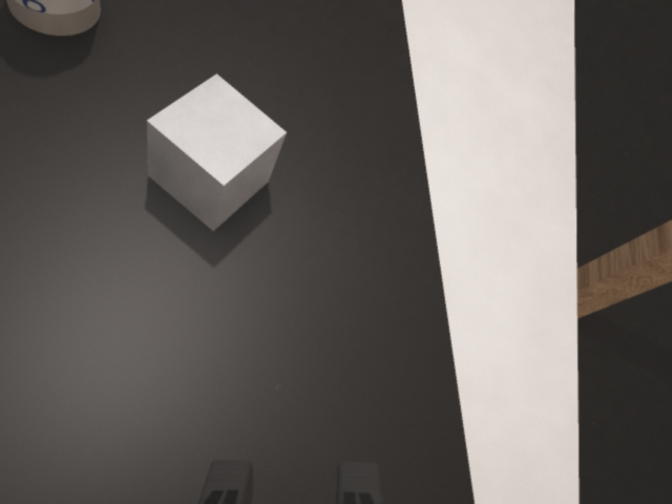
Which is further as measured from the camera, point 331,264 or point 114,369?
point 331,264

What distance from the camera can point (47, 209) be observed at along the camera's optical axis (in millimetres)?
238

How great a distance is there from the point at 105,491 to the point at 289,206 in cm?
16.3

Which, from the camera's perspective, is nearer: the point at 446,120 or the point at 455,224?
the point at 455,224

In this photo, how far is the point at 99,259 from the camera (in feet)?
0.773

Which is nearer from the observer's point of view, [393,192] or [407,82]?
[393,192]

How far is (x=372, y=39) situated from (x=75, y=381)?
299mm

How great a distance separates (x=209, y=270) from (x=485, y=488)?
0.181 metres

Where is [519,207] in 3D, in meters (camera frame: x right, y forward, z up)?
(0.129, 0.345, 0.031)

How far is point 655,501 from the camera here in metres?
1.379

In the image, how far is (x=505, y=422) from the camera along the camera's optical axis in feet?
0.892

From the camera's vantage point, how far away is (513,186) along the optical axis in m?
0.352

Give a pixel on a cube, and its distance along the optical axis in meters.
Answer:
(212, 150), 0.227 meters

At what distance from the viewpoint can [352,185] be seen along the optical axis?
30.3 cm

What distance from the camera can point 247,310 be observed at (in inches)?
9.80

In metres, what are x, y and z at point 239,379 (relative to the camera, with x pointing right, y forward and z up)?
(-0.046, 0.234, -0.061)

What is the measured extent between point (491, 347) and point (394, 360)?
0.066 meters

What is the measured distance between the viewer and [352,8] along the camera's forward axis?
1.223ft
